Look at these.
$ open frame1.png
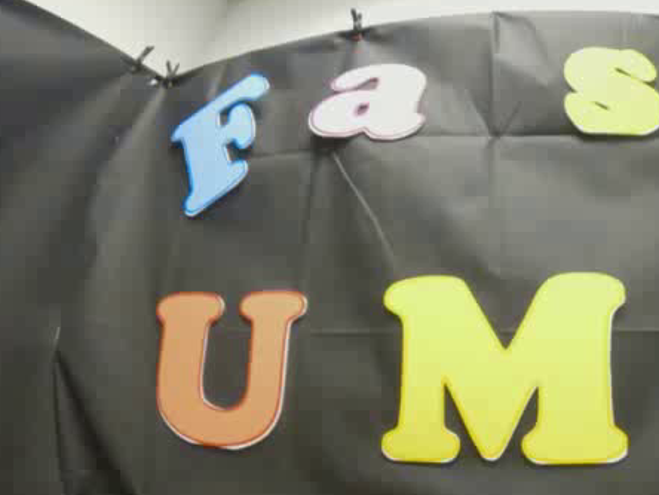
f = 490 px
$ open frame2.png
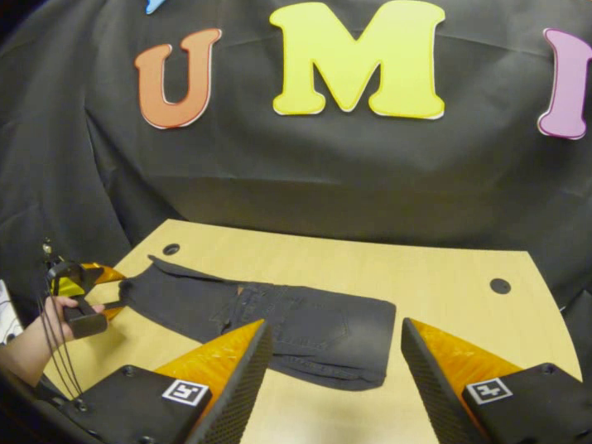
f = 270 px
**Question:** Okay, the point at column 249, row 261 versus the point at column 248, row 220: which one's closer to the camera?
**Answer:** The point at column 249, row 261

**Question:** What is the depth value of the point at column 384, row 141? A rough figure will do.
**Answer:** About 51 cm

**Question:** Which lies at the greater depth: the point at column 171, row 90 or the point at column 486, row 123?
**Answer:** The point at column 171, row 90

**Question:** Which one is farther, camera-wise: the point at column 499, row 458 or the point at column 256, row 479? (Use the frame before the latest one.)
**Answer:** The point at column 256, row 479

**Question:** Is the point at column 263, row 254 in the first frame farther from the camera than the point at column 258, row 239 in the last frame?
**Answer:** Yes

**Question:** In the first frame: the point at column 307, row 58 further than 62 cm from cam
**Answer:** Yes

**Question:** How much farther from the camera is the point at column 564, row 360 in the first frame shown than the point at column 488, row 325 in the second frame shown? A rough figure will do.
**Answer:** 30 cm

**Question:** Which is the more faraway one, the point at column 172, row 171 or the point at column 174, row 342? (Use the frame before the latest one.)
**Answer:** The point at column 172, row 171

